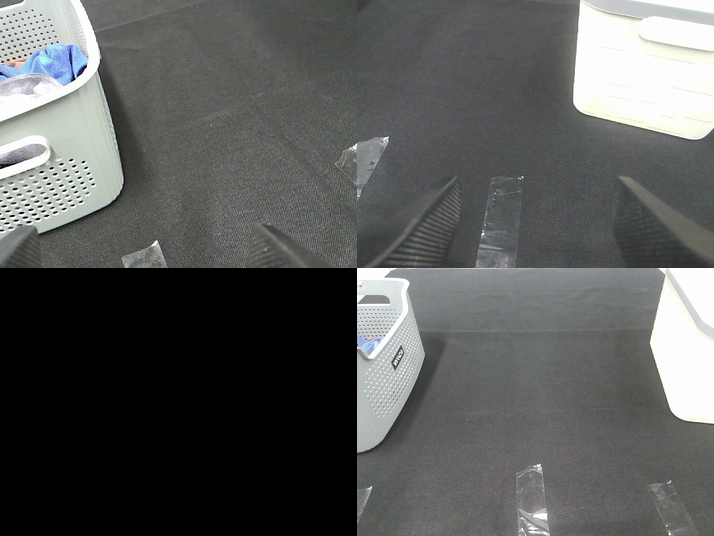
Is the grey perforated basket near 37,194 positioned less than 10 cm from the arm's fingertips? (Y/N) N
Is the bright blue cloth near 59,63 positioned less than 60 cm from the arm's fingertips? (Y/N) Y
